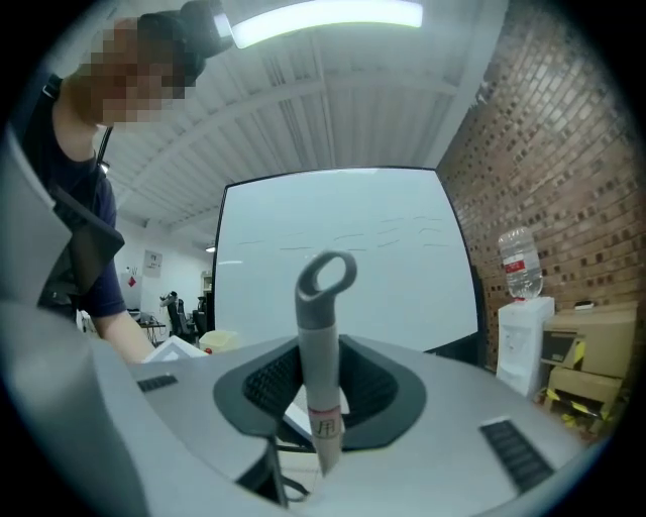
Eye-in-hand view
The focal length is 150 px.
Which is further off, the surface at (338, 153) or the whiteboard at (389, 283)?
That's the surface at (338, 153).
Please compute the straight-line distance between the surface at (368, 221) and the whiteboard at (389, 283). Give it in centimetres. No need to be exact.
They're about 27cm apart.
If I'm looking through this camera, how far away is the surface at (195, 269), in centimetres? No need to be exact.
Somewhere near 344cm.
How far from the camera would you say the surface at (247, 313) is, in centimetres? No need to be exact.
The depth is 56cm.
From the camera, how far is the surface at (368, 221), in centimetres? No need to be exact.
63cm.
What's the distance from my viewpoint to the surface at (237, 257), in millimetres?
The surface at (237, 257) sits about 619mm away.
